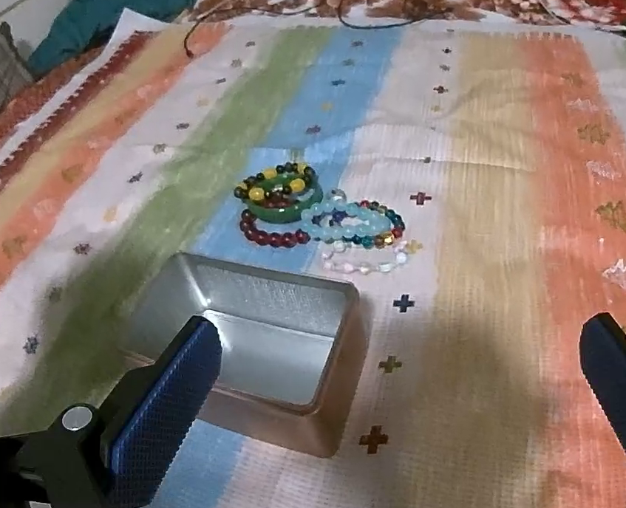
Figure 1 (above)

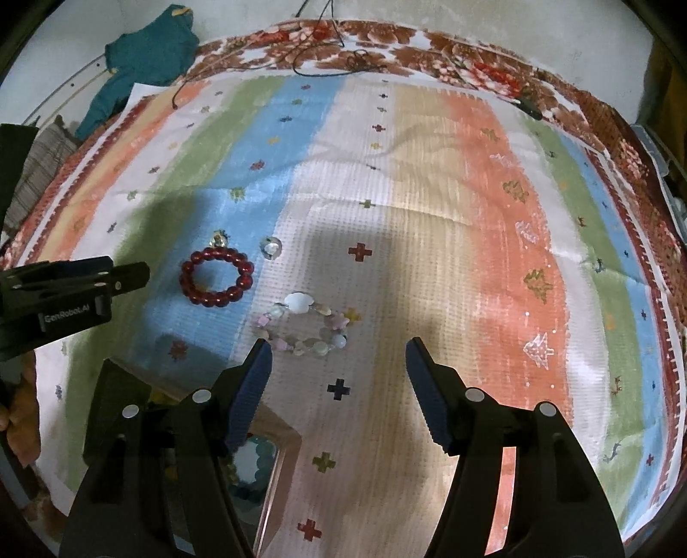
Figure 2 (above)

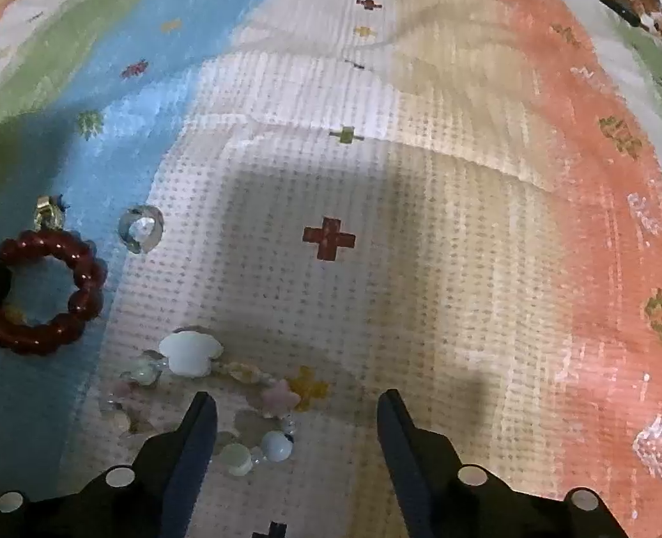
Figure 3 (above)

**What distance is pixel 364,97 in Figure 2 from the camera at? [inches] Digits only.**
14.8

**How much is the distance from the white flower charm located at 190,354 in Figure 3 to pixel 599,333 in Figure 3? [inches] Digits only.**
7.0

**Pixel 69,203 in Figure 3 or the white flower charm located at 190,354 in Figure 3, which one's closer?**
white flower charm located at 190,354 in Figure 3

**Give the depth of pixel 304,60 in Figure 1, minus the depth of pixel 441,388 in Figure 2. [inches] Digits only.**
22.8

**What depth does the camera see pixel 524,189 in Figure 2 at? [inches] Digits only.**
11.0

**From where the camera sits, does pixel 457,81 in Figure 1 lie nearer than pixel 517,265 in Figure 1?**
No.

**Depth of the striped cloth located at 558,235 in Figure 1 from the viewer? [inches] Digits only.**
13.9

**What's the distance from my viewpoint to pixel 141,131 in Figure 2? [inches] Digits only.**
14.7

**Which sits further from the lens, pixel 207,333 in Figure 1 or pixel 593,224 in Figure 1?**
pixel 593,224 in Figure 1

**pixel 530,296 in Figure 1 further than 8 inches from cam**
Yes.

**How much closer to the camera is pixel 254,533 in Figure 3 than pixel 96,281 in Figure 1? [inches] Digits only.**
11.5

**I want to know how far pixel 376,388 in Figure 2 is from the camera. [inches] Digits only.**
7.1

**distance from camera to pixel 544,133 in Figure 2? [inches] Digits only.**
14.8

